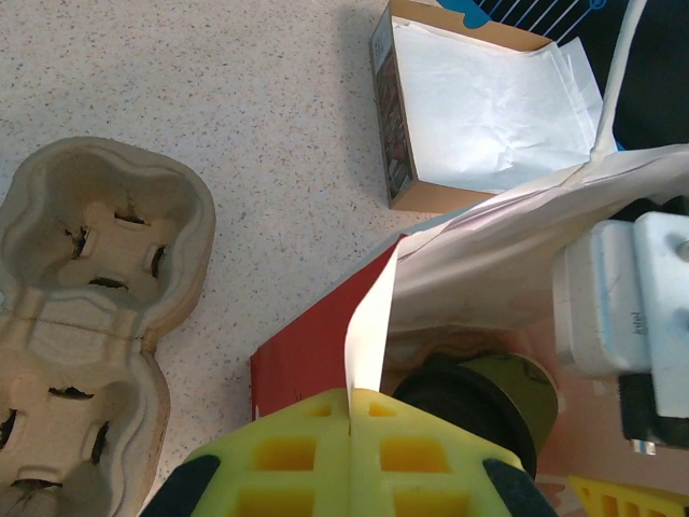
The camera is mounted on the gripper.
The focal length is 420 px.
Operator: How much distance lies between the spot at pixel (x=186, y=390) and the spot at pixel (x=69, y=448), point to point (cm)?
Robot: 8.3
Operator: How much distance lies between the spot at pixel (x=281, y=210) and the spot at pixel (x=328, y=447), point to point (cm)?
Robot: 31.4
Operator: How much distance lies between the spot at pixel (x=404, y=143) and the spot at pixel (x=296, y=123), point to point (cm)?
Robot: 10.6
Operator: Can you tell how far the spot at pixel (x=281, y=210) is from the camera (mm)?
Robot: 368
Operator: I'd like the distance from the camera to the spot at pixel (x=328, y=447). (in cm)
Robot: 6.6
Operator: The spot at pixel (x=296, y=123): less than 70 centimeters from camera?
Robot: yep
